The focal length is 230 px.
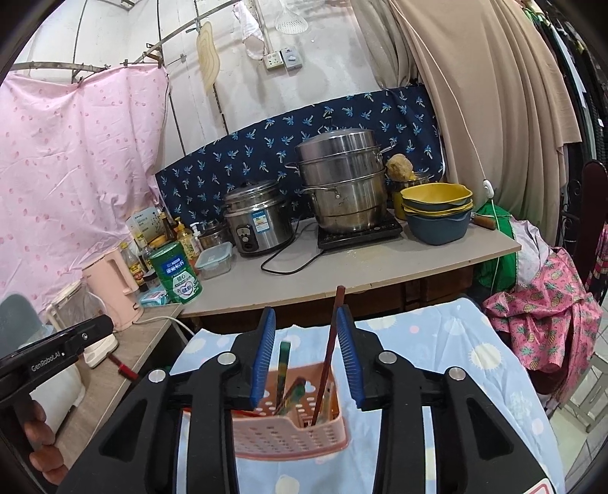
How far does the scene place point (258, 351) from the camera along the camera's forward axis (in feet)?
0.28

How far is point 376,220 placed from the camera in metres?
0.74

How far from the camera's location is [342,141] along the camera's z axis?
0.62 meters

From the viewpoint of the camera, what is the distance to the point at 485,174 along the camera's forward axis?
77.5cm

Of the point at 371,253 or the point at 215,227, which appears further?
the point at 215,227

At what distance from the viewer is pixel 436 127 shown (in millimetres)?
787

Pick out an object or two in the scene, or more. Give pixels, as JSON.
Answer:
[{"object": "dark red chopstick", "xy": [329, 350]}]

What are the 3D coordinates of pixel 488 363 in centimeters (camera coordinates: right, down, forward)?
(30.6, 18.0, 27.3)

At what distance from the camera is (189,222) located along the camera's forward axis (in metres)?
1.19

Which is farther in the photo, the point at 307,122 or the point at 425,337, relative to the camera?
the point at 307,122

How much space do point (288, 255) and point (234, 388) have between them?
768 millimetres

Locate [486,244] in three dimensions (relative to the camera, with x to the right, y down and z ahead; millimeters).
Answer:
(528, -32, 540)

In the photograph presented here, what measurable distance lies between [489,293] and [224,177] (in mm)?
1247

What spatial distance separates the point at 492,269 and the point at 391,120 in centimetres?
73.9

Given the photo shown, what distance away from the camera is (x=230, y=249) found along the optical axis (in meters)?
0.87

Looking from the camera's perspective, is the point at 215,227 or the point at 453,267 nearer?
the point at 453,267

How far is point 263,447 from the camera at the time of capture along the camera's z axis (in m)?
0.22

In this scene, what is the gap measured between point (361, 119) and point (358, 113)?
29mm
